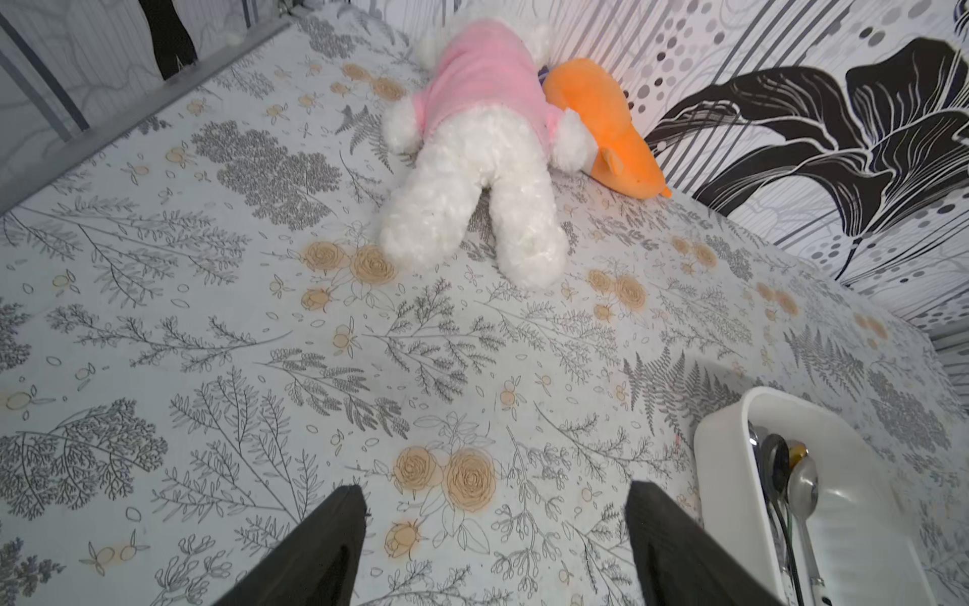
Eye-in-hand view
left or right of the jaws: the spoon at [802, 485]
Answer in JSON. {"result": "right"}
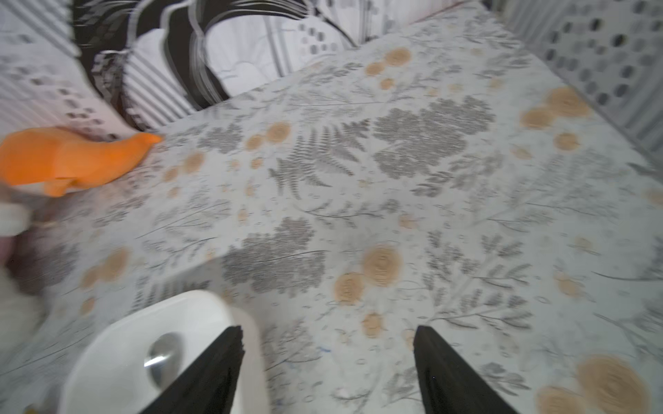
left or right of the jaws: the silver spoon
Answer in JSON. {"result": "left"}
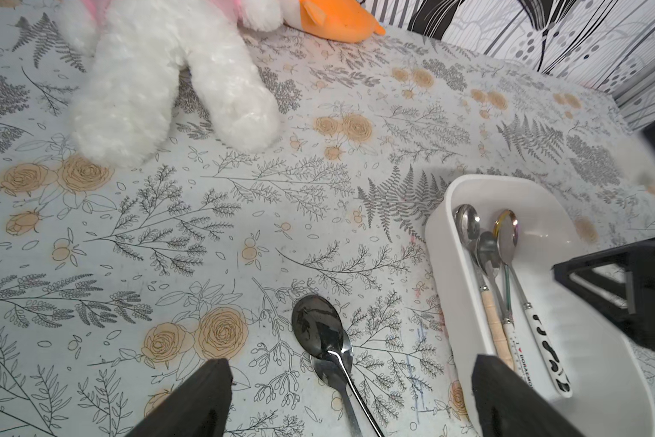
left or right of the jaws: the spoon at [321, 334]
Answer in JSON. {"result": "left"}
